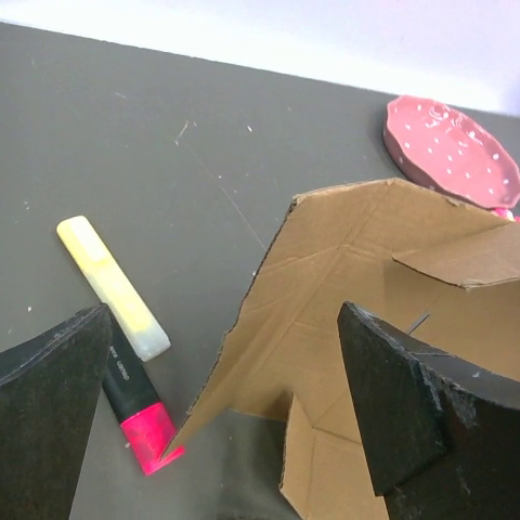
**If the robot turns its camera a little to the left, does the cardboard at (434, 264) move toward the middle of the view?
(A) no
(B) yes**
(A) no

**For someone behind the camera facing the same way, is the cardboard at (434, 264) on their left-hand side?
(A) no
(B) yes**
(A) no

